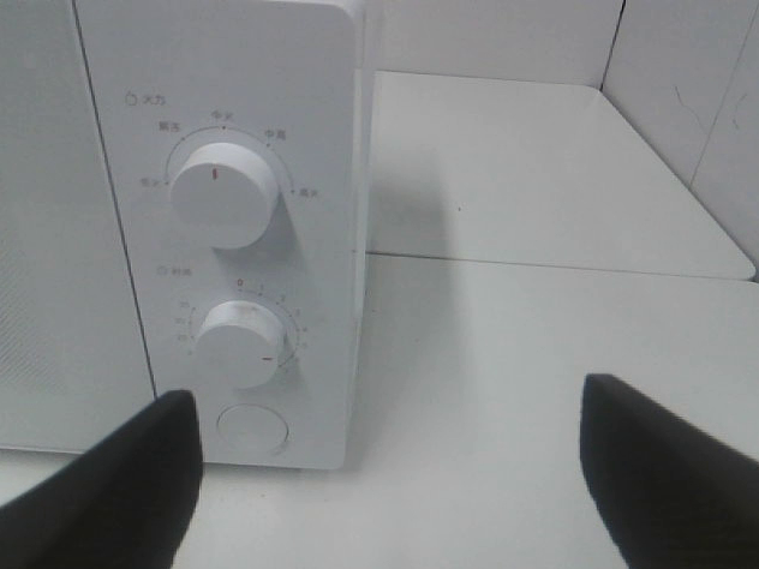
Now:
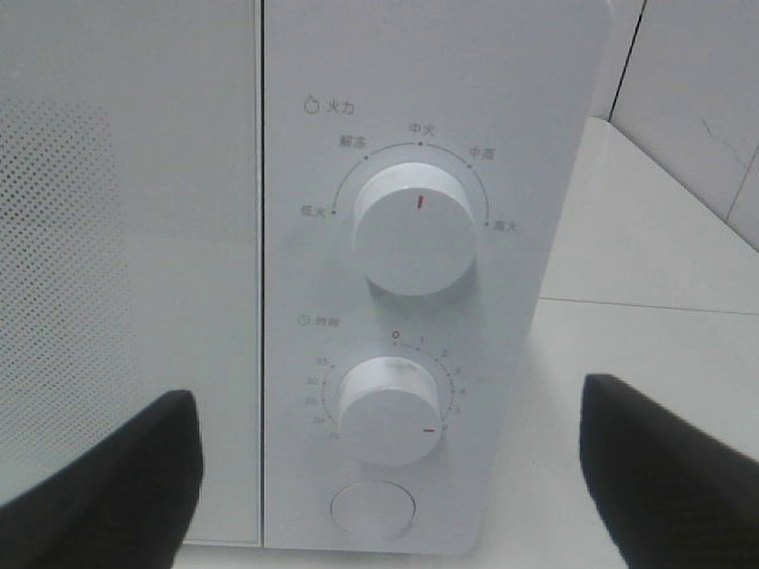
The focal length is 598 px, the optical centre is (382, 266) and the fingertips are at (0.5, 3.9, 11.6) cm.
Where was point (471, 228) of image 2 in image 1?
[261, 194]
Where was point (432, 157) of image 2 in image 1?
[235, 138]
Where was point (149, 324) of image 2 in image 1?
[42, 276]
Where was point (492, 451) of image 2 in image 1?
[342, 380]
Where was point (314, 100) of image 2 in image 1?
[132, 94]
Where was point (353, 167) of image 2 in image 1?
[174, 147]
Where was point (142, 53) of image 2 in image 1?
out of view
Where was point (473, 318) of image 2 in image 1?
[300, 269]
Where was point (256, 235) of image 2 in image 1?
[110, 204]
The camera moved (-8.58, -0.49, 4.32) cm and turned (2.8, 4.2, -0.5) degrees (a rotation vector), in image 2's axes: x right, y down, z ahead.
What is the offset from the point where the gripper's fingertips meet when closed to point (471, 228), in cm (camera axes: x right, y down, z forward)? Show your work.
In image 1: (261, 194)
Lens distortion: small
Without the rotation = (261, 194) rotated by (-2.8, -4.2, 0.5) degrees = (216, 221)
Parallax in x = 216 − 471 = -255 px
Pixels from centre = 216 − 382 = -166 px
Depth = (focal length × move right − pixels from centre × move ahead) / parallax = (598 × (-8.58) − (-166) × 4.32) / (-255) = (-5130.84 − (-717.12)) / (-255) = -4413.72 / (-255) = 17.3 cm
Right of the camera = (x − centre x) × depth / focal length = (471 − 382) × 17.3 / 598 = 2.6 cm
Down from the camera = (y − centre y) × depth / focal length = (228 − 266) × 17.3 / 598 = -1.1 cm
Offset = (right, down, depth) − fingertips = (2.6, -1.1, 17.3) − (0.5, 3.9, 11.6) = (2.1, -5.0, 5.7) cm
Between the fingers? no
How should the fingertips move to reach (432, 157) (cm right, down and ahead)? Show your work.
In image 1: (235, 138)
Lens distortion: small
Without the rotation = (235, 138) rotated by (-2.8, -4.2, 0.5) degrees = (190, 164)
Parallax in x = 190 − 432 = -242 px
Pixels from centre = 190 − 382 = -192 px
Depth = (focal length × move right − pixels from centre × move ahead) / parallax = (598 × (-8.58) − (-192) × 4.32) / (-242) = (-5130.84 − (-829.44)) / (-242) = -4301.4 / (-242) = 17.8 cm
Right of the camera = (x − centre x) × depth / focal length = (432 − 382) × 17.8 / 598 = 1.5 cm
Down from the camera = (y − centre y) × depth / focal length = (157 − 266) × 17.8 / 598 = -3.2 cm
Offset = (right, down, depth) − fingertips = (1.5, -3.2, 17.8) − (0.5, 3.9, 11.6) = (1.0, -7.1, 6.2) cm
Between the fingers? no
